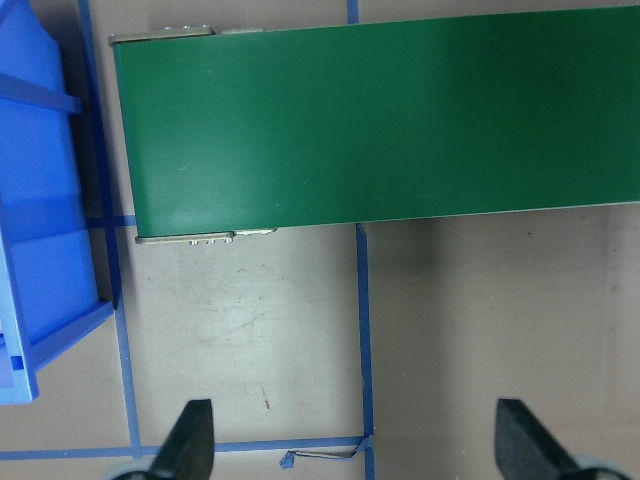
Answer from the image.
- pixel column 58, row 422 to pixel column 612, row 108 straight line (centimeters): 58.7
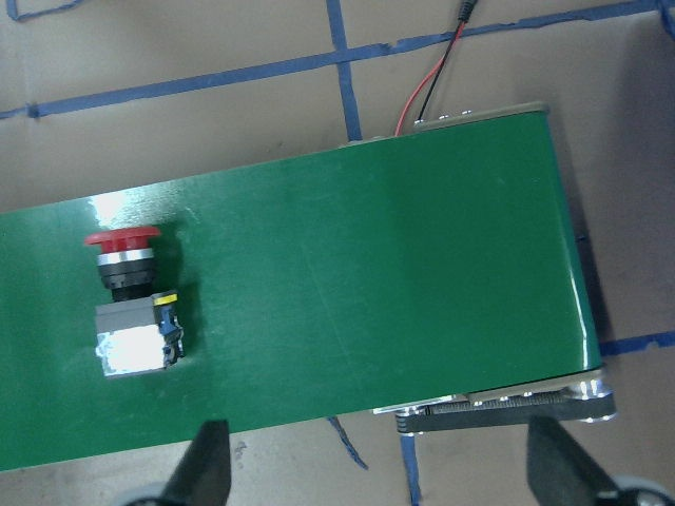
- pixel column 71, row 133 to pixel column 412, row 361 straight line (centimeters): 30.0
